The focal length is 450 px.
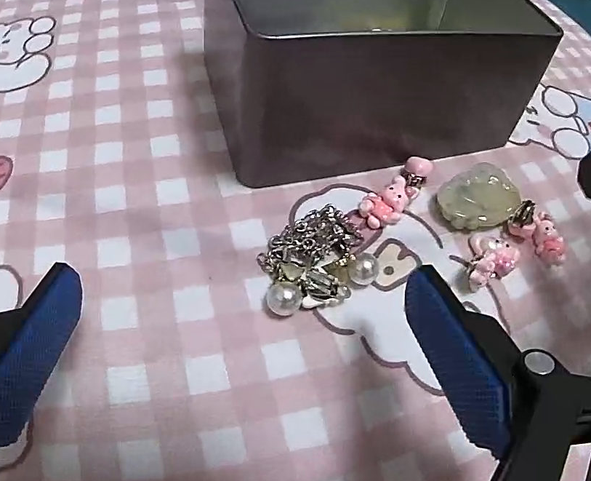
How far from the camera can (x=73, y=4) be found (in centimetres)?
23.0

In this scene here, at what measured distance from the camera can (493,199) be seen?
177mm

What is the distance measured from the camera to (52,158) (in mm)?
165

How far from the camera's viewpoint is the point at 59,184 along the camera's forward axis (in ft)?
0.522

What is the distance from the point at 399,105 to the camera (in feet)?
0.520

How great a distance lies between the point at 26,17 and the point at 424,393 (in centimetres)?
29.3

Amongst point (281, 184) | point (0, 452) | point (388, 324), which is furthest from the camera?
point (281, 184)

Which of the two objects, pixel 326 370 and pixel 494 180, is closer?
pixel 326 370

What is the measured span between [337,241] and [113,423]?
9.9 centimetres

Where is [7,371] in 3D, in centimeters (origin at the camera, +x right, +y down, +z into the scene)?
(-5.5, 2.9, 7.2)

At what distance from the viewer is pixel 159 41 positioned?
0.218 meters

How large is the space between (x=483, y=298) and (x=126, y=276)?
13.0cm

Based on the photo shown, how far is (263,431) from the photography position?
0.126 m

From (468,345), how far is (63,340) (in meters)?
0.096

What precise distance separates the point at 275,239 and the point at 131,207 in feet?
0.181

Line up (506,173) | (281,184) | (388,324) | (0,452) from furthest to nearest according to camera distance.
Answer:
(506,173)
(281,184)
(388,324)
(0,452)

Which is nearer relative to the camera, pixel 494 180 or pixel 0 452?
pixel 0 452

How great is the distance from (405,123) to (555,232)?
8.6cm

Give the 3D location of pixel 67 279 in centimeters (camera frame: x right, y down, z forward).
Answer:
(-6.0, 1.2, 10.8)

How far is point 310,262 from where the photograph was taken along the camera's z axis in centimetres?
15.8

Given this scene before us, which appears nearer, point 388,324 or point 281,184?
point 388,324

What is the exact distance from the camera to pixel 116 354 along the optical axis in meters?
0.130

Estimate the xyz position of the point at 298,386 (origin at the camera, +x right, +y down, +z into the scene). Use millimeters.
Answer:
(2, 46, 135)
